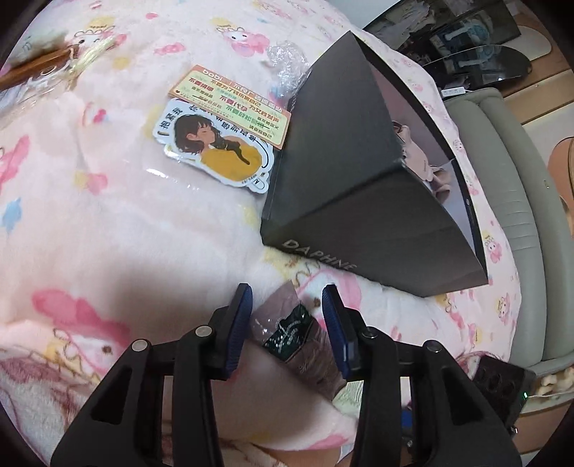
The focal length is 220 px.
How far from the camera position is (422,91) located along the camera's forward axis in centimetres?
65.2

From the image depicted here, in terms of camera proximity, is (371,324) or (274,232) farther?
(371,324)

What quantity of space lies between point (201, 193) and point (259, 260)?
56 mm

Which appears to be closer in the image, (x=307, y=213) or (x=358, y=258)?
(x=307, y=213)

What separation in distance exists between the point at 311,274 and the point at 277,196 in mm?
60

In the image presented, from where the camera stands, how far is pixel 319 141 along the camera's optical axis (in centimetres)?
13.2

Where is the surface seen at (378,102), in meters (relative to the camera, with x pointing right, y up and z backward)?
(0.050, 0.069, -0.094)

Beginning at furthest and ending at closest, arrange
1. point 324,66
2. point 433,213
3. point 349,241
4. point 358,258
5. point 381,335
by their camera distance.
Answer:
point 324,66 > point 358,258 > point 349,241 > point 433,213 > point 381,335

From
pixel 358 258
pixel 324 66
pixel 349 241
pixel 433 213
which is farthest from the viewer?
pixel 324 66

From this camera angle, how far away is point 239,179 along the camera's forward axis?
0.489 ft

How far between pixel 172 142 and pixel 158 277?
8.9 cm

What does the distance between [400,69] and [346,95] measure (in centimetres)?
98.0

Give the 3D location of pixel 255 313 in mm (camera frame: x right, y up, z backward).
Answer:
(-17, -46, -121)

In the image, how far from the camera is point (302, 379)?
0.387ft

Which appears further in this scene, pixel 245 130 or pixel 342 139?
pixel 245 130

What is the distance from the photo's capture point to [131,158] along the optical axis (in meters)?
0.11

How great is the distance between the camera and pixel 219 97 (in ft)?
0.51

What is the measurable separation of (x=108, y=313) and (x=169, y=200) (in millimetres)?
73

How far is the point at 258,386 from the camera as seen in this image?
10.7 centimetres

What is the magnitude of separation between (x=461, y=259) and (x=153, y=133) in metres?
0.26

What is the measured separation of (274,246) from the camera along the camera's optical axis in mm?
151

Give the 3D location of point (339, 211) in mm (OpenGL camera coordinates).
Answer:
(28, 12, -107)

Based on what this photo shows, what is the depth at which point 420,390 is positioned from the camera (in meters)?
0.05
